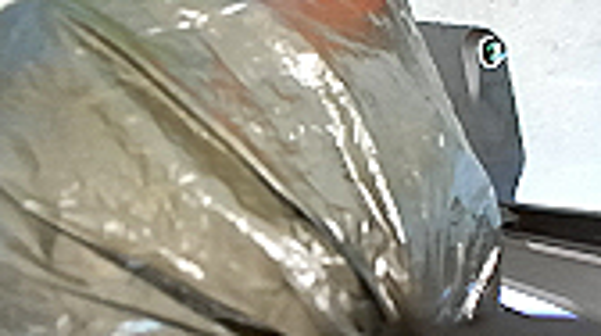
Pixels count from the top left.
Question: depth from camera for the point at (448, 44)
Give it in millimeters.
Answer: The point at (448, 44) sits about 551 millimetres away.

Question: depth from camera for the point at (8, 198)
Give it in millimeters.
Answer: The point at (8, 198) sits about 94 millimetres away.

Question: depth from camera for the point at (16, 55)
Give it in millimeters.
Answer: The point at (16, 55) sits about 123 millimetres away.

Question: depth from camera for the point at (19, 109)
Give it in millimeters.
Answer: The point at (19, 109) sits about 111 millimetres away.

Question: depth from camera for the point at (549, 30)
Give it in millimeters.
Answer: The point at (549, 30) sits about 1033 millimetres away.

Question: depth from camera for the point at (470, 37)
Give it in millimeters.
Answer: The point at (470, 37) sits about 564 millimetres away.

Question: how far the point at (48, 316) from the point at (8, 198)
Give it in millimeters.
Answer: About 36 millimetres, straight-line.

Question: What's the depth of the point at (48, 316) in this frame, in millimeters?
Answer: It's about 87 millimetres away.

